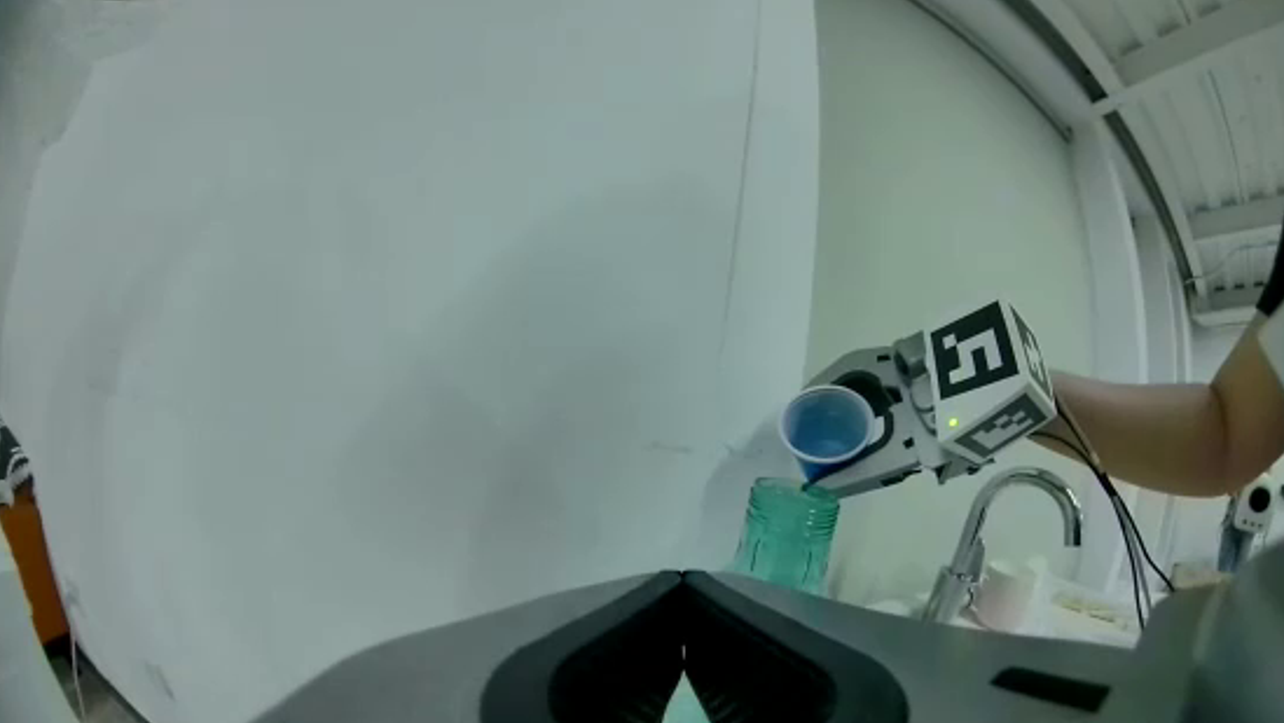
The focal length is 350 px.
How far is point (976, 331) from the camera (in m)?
0.180
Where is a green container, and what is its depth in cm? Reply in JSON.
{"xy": [789, 529], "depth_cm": 22.4}
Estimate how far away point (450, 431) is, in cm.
29.7
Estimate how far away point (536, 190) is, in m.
0.309
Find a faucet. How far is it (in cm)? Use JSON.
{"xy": [969, 555], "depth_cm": 36.0}
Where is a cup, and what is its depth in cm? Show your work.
Location: (824, 427)
Opposite edges: (788, 450), (866, 401)
Span in pixels = sqrt((866 - 788)^2 + (450 - 401)^2) = 92 px
True span ≈ 7.7 cm
Depth = focal length * true span / span in pixels = 350 * 7.7 / 92 = 29.3 cm
